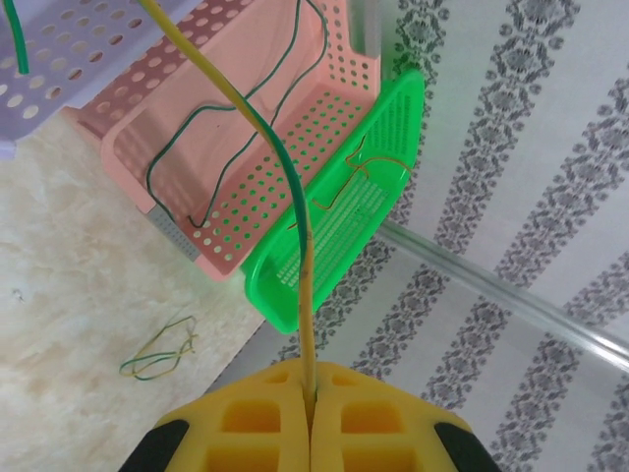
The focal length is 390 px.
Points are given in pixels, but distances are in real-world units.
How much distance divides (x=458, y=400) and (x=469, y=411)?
24 millimetres

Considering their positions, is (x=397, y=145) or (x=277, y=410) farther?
(x=397, y=145)

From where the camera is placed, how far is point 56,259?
320mm

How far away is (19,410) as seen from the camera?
36.5 cm

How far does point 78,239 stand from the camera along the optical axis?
1.074ft

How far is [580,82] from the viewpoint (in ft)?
1.425

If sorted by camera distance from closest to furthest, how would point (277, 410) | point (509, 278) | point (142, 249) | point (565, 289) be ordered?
point (277, 410), point (142, 249), point (565, 289), point (509, 278)

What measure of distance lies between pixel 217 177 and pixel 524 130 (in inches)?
16.22

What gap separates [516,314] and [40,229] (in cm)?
80.1

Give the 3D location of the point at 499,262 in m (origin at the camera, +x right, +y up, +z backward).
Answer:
(0.375, -0.044, -0.751)

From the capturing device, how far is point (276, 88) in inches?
17.07

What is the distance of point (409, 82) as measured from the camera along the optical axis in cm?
49.6

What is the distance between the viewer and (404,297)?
2.685ft

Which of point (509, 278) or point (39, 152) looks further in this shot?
point (509, 278)

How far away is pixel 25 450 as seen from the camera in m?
0.397

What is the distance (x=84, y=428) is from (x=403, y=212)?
669 millimetres

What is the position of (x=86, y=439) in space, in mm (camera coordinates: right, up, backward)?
(-272, -245, -470)

